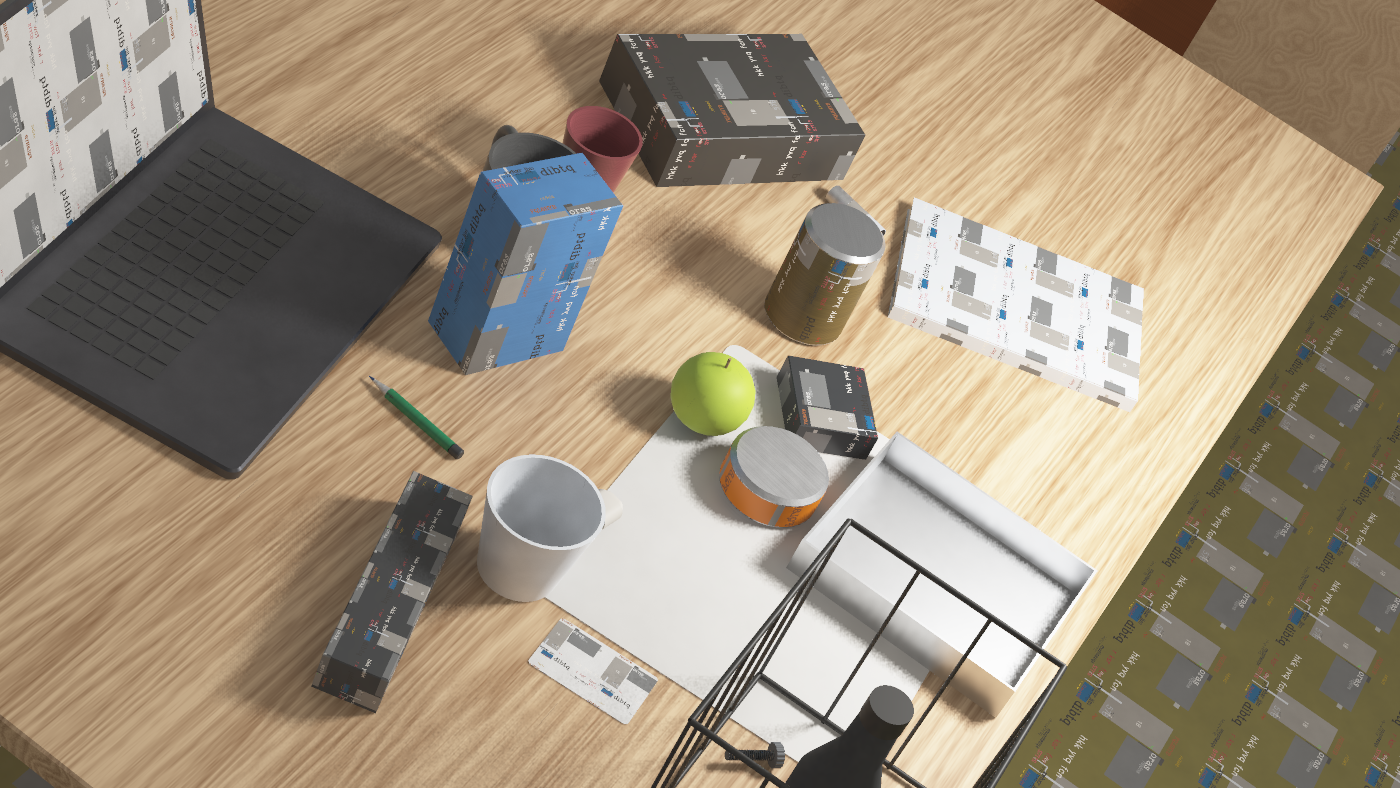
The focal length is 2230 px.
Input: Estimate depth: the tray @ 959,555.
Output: approx. 1.84 m
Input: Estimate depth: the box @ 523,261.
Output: approx. 1.73 m
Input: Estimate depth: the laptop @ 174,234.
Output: approx. 1.78 m
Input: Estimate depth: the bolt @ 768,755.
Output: approx. 1.62 m
